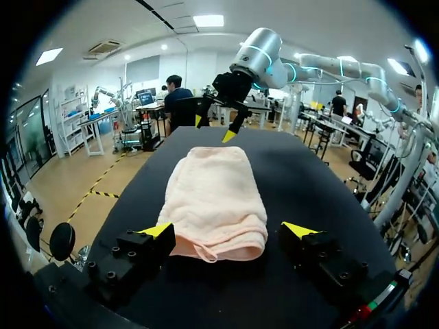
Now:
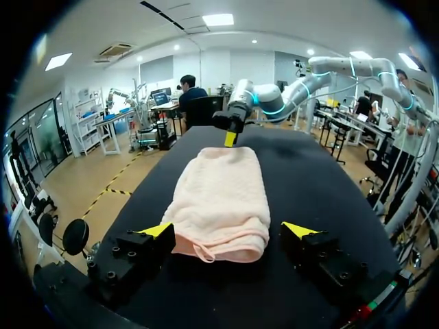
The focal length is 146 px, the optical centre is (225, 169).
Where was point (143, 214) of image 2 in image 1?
[134, 215]
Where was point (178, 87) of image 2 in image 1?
[163, 87]
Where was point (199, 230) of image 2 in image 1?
[198, 230]
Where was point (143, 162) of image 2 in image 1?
[127, 163]
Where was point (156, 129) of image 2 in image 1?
[140, 130]
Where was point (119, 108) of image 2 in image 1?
[103, 108]
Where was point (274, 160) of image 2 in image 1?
[263, 160]
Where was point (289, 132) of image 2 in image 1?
[275, 133]
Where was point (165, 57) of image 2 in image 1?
[152, 56]
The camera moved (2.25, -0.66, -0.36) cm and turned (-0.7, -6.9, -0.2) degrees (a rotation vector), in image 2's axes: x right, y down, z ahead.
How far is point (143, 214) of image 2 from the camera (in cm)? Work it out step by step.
Match in image 1: (134, 215)
Lens distortion: too large to triangulate
Estimated depth ≈ 27.1 cm
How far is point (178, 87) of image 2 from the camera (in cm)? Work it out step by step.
Match in image 1: (163, 87)
Lens distortion: too large to triangulate
Estimated depth ≈ 360.2 cm
